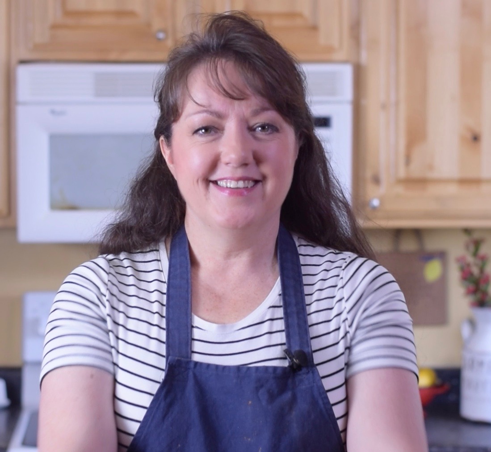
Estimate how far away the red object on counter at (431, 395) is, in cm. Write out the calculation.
Opposite edges: (419, 394), (449, 388)
Actual span ≈ 9.5 cm
Span in the image = √((449 - 419)² + (394 - 388)²) = 31 px
Focal length ≈ 720 px
Distance from the camera = focal length × actual span / span in the image = 720 × 9.5 / 31 = 220.6 cm
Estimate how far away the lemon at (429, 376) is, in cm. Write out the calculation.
Opposite edges: (426, 367), (426, 387)
Actual span ≈ 6.5 cm
Span in the image = 387 - 367 = 20 px
Distance from the camera = focal length × actual span / span in the image = 720 × 6.5 / 20 = 234.0 cm
